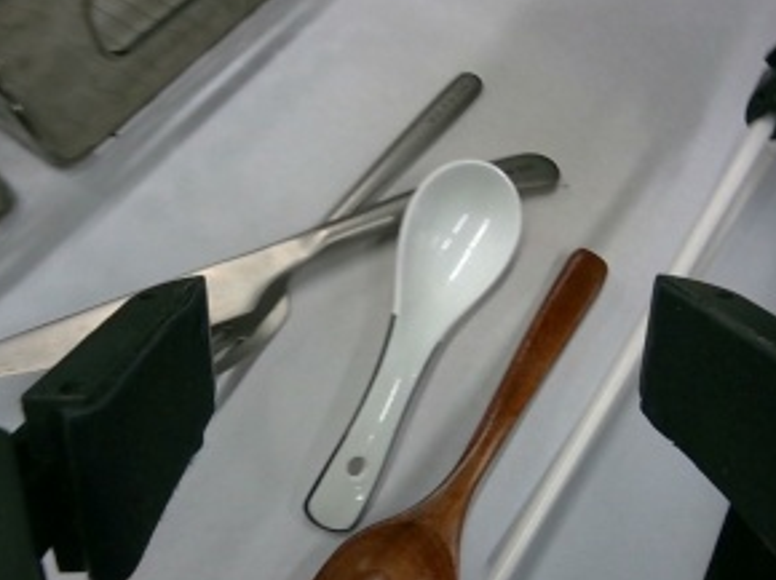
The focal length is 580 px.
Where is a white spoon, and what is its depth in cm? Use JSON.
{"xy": [458, 233], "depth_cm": 21.2}
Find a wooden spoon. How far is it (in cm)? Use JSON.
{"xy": [400, 554], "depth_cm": 16.6}
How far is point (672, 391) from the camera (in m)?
0.091
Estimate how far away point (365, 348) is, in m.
0.204
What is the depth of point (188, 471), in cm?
18.1
